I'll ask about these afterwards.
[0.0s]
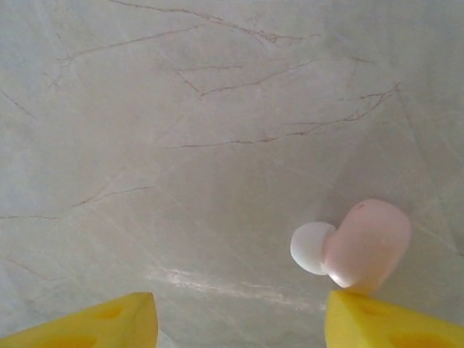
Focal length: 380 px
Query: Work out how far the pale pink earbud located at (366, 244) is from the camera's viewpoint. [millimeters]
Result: 86 millimetres
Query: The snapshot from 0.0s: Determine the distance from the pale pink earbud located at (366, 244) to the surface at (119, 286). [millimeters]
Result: 83 millimetres
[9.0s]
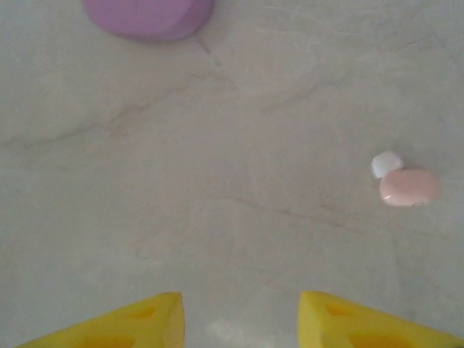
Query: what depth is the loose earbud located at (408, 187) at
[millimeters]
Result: 151 millimetres
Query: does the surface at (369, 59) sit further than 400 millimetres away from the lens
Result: No
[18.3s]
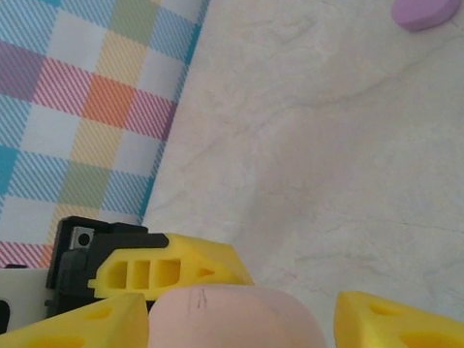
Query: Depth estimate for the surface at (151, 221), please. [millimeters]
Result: 763 millimetres
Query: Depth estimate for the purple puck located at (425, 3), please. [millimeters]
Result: 355 millimetres
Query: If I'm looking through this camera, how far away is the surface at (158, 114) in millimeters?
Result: 820 millimetres
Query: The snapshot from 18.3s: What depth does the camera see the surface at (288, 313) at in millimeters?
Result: 104 millimetres
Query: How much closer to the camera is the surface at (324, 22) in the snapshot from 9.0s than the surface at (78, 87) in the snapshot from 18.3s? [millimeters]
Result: 555 millimetres
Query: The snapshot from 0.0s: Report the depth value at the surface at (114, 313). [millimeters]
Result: 80 millimetres
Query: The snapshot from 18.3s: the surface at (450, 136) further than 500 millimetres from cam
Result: No
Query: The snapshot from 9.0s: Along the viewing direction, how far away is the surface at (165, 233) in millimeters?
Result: 201 millimetres
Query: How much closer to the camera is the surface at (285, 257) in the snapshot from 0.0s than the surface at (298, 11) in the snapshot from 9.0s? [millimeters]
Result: 64 millimetres
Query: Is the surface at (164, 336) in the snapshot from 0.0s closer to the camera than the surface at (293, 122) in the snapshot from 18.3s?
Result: Yes
